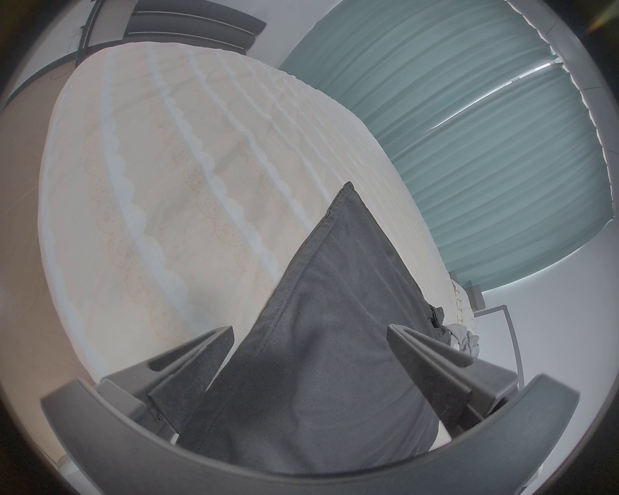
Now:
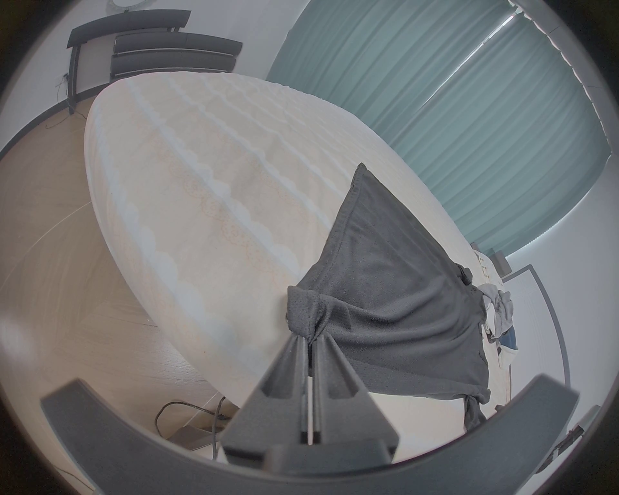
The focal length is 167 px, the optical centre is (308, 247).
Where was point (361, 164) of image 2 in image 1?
[348, 184]
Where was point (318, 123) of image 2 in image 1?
[313, 124]
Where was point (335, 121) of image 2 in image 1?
[337, 124]
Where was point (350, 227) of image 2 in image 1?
[308, 276]
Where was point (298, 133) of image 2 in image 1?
[280, 134]
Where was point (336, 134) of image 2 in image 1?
[332, 140]
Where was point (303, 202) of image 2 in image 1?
[248, 239]
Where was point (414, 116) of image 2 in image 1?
[422, 135]
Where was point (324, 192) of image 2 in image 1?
[284, 223]
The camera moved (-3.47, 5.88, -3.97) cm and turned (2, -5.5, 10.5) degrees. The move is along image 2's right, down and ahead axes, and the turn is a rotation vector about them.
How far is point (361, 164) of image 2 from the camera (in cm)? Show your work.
Match in image 1: (348, 184)
Lens distortion: too large to triangulate
Depth by eye ≈ 34.6 cm
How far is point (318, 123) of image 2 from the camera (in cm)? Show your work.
Match in image 1: (313, 124)
Lens distortion: too large to triangulate
Depth by eye ≈ 39.9 cm
